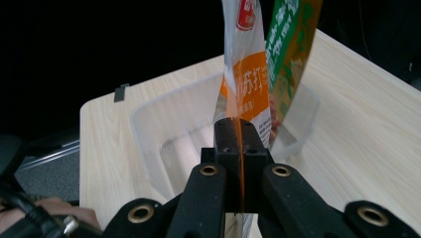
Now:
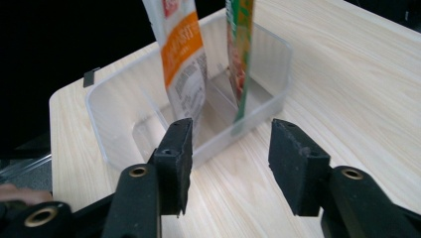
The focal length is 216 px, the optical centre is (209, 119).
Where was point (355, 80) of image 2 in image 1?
[369, 132]
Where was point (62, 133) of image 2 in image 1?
[91, 144]
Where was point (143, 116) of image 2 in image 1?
[171, 137]
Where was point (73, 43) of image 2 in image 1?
[99, 53]
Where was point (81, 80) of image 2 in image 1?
[112, 95]
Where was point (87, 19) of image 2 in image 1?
[116, 33]
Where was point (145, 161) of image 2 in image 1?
[171, 182]
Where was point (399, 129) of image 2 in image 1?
[409, 184]
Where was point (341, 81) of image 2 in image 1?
[356, 131]
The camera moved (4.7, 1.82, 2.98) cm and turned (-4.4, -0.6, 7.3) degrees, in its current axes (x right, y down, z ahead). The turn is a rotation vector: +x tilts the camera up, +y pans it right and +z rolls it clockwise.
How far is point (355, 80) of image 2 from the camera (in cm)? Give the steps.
Match in image 1: (369, 132)
Lens distortion: small
Corrected for the turn = (369, 132) rotated by (4.4, 0.6, -7.3) degrees = (372, 95)
Disparity in x = 372 - 355 = 17 px
Pixels from centre = 372 - 209 = 163 px
Depth = (focal length * move right - pixels from centre * move ahead) / disparity = (216 * 4.7 - 163 * 2.98) / 17 = (1015.2 - 485.74) / 17 = 529.46 / 17 = 31.1 cm
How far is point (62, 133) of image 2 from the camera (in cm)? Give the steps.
Match in image 1: (91, 144)
Lens distortion: small
Corrected for the turn = (91, 144) rotated by (4.4, 0.6, -7.3) degrees = (98, 142)
Disparity in x = 98 - 62 = 36 px
Pixels from centre = 98 - 209 = -111 px
Depth = (focal length * move right - pixels from centre * move ahead) / disparity = (216 * 4.7 - (-111) * 2.98) / 36 = (1015.2 - (-330.78)) / 36 = 1345.98 / 36 = 37.4 cm
